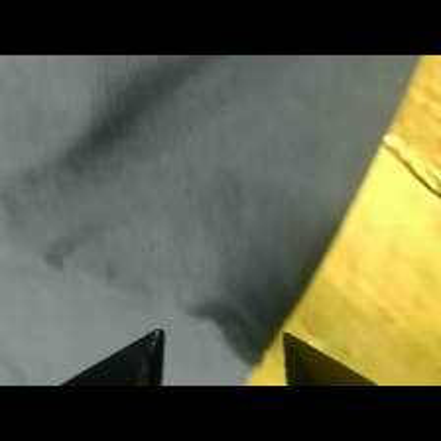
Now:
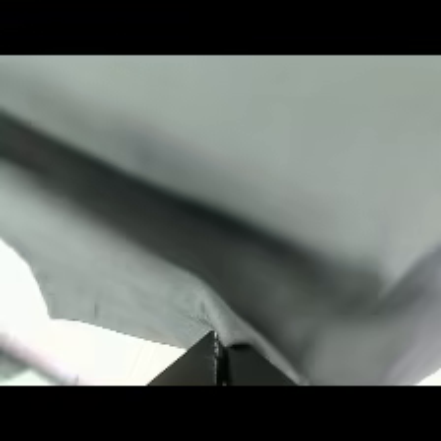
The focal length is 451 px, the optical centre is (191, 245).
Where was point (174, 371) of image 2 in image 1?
on the gripper
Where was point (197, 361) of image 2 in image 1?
on the gripper
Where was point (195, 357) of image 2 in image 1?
on the gripper
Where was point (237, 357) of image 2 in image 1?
on the gripper
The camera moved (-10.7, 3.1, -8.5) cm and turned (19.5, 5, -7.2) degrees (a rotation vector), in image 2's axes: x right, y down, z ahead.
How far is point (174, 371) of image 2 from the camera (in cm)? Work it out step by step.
Same point in image 1: it moves with the camera, so can't triangulate
Depth by eye ~ 14.6 cm
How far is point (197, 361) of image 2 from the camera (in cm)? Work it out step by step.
Same point in image 1: it moves with the camera, so can't triangulate
Depth by eye ~ 15.4 cm
